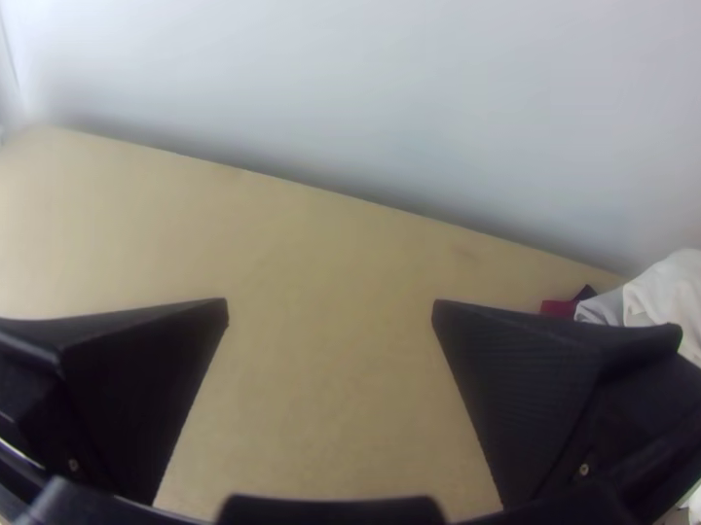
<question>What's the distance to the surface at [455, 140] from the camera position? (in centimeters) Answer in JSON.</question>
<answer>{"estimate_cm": 42.3}</answer>
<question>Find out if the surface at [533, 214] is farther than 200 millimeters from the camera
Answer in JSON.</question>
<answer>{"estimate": true}</answer>
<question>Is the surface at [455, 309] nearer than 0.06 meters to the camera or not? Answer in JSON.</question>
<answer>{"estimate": false}</answer>
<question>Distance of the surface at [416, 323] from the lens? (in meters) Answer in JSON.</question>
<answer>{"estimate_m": 0.309}</answer>
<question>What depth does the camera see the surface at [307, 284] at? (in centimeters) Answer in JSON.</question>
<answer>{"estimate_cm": 32.0}</answer>
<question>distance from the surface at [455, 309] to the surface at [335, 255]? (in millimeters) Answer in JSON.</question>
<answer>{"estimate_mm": 252}</answer>
